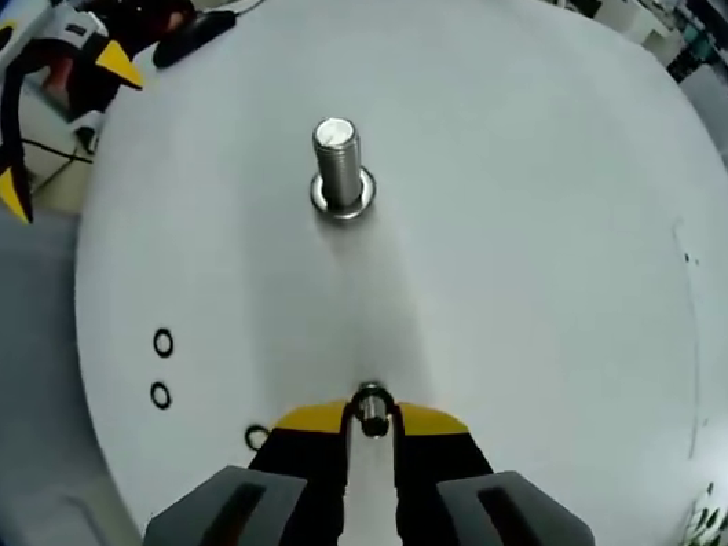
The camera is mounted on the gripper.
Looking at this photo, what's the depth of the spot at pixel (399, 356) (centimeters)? Approx. 15.1 centimeters
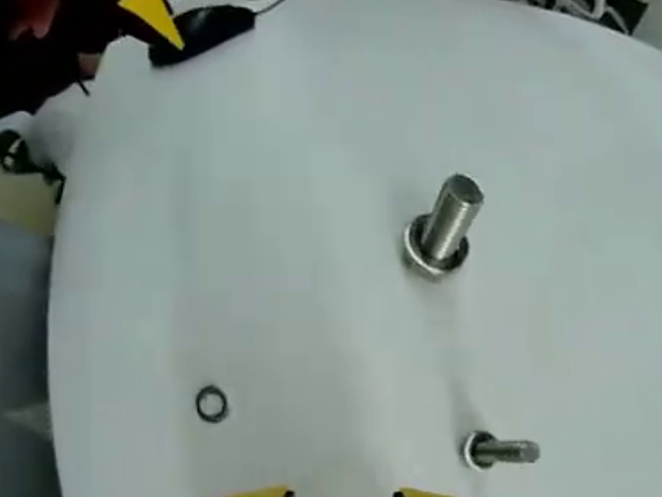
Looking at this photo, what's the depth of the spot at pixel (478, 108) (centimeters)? Approx. 28.0 centimeters
